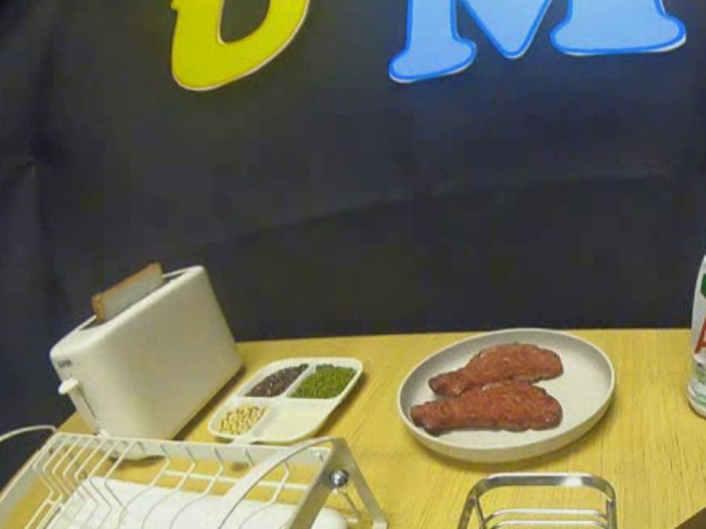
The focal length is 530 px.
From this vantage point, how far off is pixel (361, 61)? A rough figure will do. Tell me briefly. The range from the camera to pixel (361, 61) is 62 centimeters.
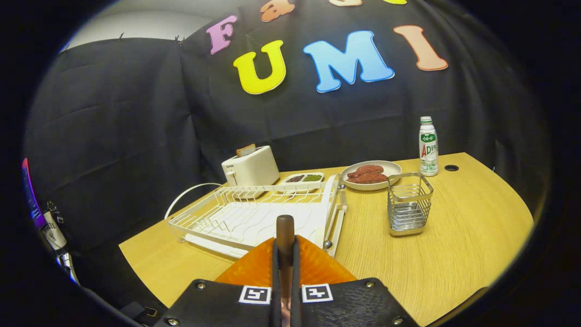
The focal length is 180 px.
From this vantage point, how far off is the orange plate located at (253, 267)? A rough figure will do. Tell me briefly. The range from the camera to the orange plate located at (253, 267) is 9 centimeters.
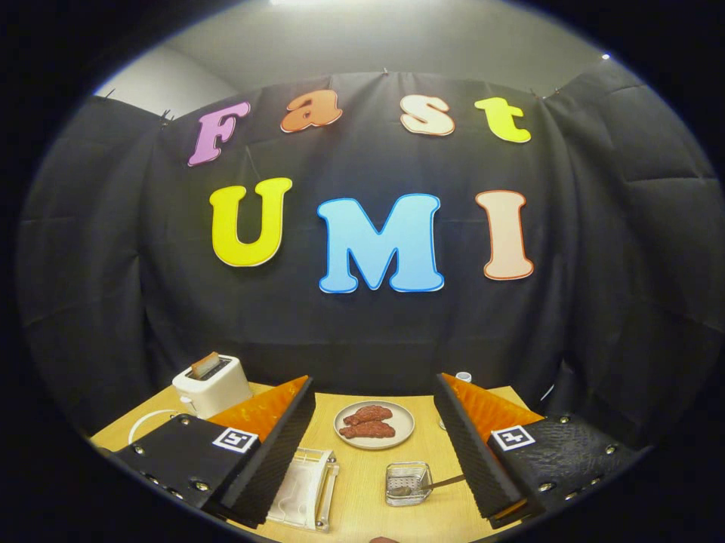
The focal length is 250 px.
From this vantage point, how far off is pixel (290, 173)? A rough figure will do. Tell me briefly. The range from the camera to pixel (290, 173) is 66 centimeters.
